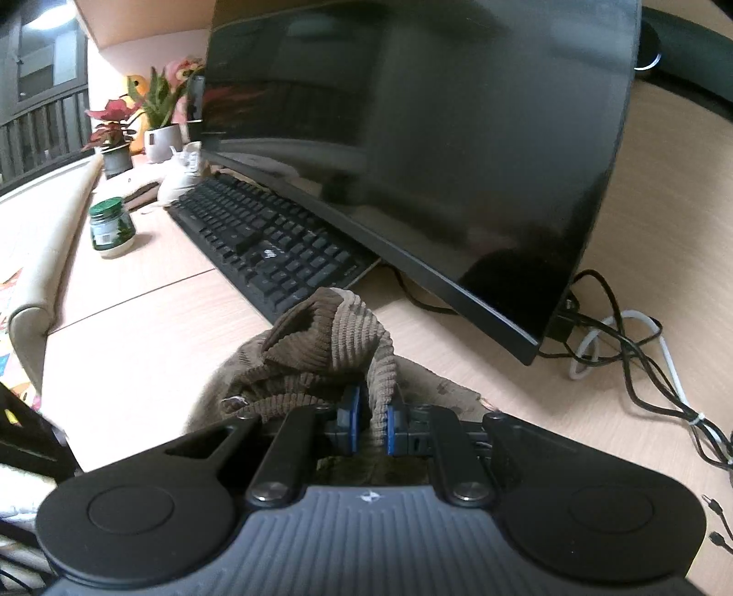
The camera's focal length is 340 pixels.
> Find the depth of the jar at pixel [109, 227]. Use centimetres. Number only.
41.7
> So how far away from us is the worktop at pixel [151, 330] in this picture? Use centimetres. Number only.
32.2
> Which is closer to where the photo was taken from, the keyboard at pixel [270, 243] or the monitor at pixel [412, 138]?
monitor
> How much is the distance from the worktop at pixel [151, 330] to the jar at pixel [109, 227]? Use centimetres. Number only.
25.5
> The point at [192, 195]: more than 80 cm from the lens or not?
No.
